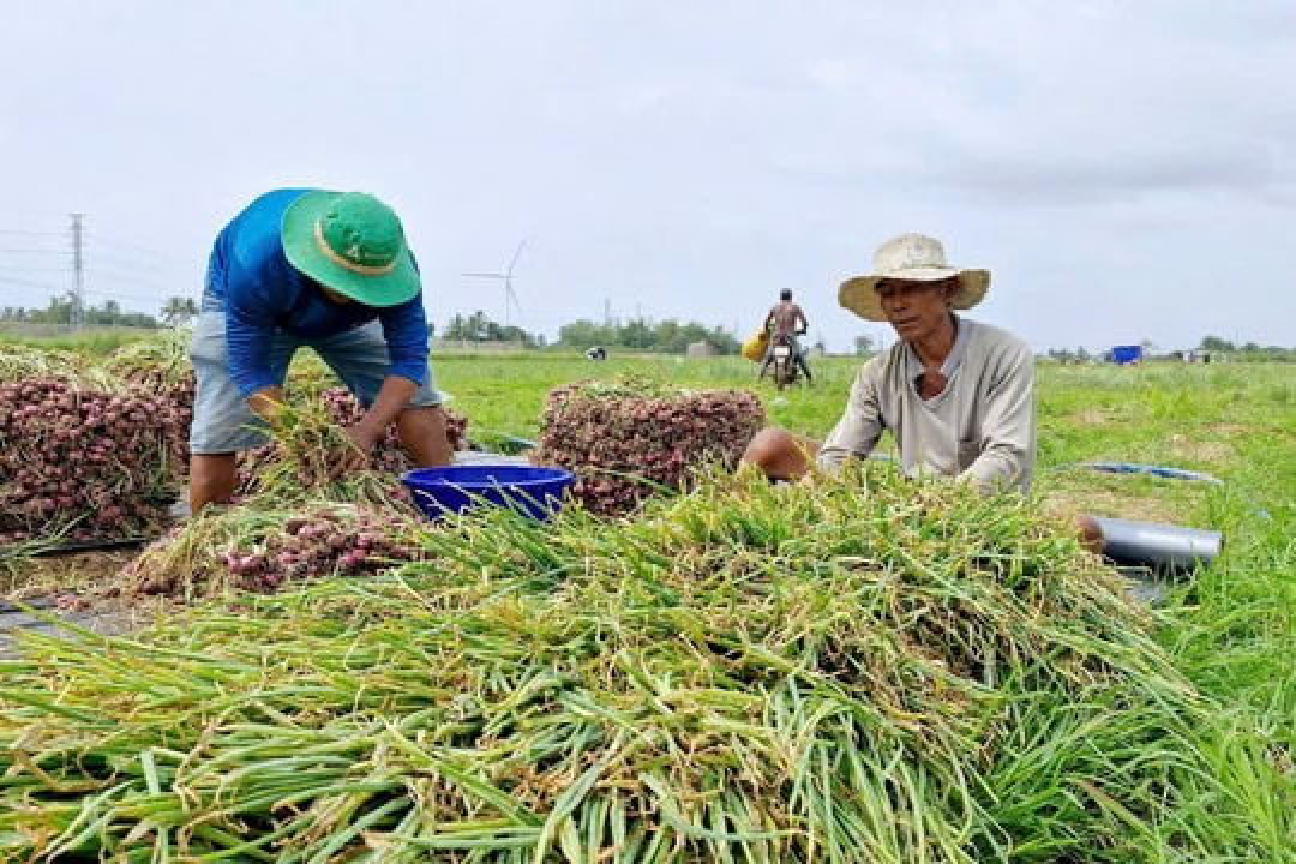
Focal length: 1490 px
<question>How far is the green wide-brim hat at (351,246) from where the picture was taken?</question>
<answer>Close to 3.85 metres.</answer>
<question>how long the green wide-brim hat at (351,246) is?</question>
<answer>0.40 metres, roughly.</answer>
<question>The pile of red shallots at (274,548): how long?</question>
<answer>0.72 metres end to end.</answer>
